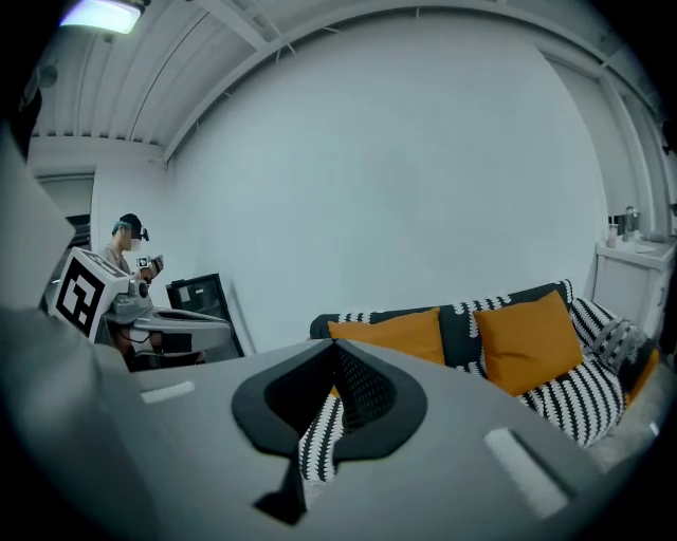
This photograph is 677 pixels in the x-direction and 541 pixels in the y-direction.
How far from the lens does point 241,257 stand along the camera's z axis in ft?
3.58

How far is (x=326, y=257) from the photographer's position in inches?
33.75

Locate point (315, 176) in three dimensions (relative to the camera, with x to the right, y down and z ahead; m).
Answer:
(-0.125, -0.482, 0.794)

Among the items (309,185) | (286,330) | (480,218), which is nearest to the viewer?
(480,218)

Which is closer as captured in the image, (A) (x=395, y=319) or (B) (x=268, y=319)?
(A) (x=395, y=319)

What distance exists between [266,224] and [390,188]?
0.77 metres

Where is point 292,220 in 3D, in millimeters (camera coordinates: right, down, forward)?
(-268, -266, 887)

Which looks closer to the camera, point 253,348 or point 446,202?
point 446,202

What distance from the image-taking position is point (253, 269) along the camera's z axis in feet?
3.51

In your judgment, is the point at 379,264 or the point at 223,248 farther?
the point at 223,248

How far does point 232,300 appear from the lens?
124.1 cm

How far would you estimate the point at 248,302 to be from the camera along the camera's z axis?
1162 mm

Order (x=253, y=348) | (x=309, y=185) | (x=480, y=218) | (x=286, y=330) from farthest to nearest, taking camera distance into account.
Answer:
1. (x=253, y=348)
2. (x=286, y=330)
3. (x=309, y=185)
4. (x=480, y=218)

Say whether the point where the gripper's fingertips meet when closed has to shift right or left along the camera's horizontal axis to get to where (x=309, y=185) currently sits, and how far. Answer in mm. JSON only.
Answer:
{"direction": "left", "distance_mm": 154}

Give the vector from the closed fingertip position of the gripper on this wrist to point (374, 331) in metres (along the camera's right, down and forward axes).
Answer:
(0.160, 0.224, 0.537)

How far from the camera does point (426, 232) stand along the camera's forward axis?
66.7cm

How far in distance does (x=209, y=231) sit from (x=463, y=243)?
72.47 inches

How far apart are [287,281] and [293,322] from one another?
0.29m

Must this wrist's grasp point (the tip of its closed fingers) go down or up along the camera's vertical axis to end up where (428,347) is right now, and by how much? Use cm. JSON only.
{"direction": "down", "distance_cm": 26.5}

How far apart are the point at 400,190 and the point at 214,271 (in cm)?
161.2

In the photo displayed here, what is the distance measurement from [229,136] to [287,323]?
1.60 metres

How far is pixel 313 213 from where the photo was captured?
0.84m

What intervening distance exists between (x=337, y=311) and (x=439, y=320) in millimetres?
529

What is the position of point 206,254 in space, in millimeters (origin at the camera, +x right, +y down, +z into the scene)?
(-1264, -115, 1278)

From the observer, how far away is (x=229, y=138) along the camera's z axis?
0.97m

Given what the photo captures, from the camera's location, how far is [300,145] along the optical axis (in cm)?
78.7

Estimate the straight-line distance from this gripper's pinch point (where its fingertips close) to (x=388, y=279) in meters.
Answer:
0.71
